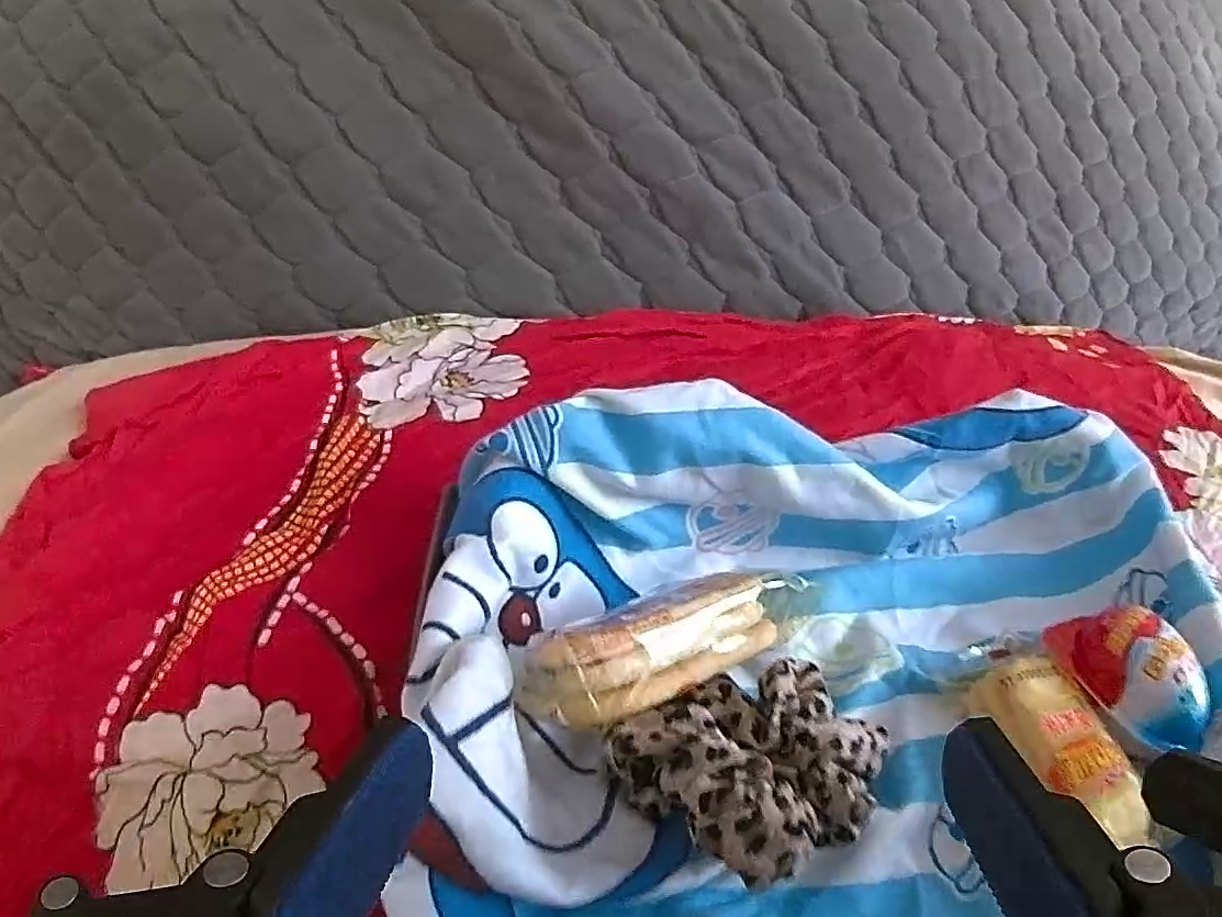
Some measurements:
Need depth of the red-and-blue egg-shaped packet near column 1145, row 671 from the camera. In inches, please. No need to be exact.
Somewhere near 7 inches.
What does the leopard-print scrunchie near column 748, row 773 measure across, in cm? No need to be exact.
Just about 6 centimetres.
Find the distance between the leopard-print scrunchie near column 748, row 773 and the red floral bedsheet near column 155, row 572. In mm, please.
It's about 237 millimetres.
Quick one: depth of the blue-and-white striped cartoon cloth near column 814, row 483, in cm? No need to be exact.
25 centimetres.
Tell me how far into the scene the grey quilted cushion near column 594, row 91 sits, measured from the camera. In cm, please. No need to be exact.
About 39 centimetres from the camera.
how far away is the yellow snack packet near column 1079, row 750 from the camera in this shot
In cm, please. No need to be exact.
Maybe 18 centimetres.
